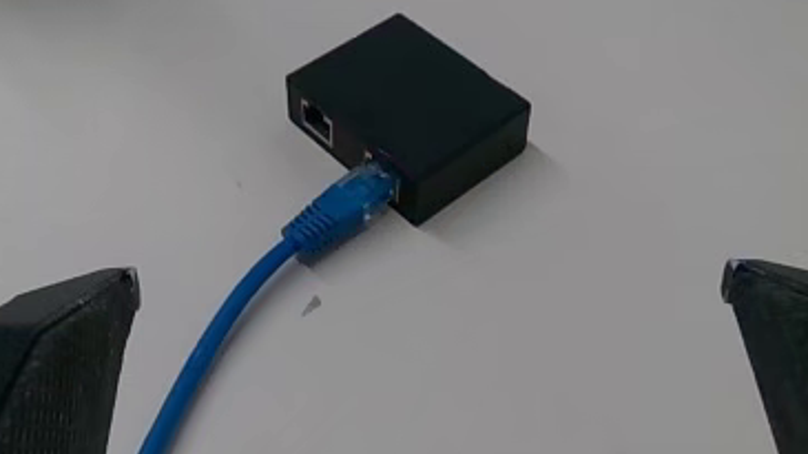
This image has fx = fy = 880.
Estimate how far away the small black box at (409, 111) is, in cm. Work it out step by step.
Actual size ≈ 5.7 cm
Edges: (335, 48), (485, 175)
Size in pixels = sqrt((485 - 335)^2 + (175 - 48)^2) = 197 px
Distance = focal length * actual size / size in pixels = 880 * 5.7 / 197 = 25.5 cm
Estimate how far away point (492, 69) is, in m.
0.27
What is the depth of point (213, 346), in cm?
20.5
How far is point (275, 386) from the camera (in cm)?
20.2
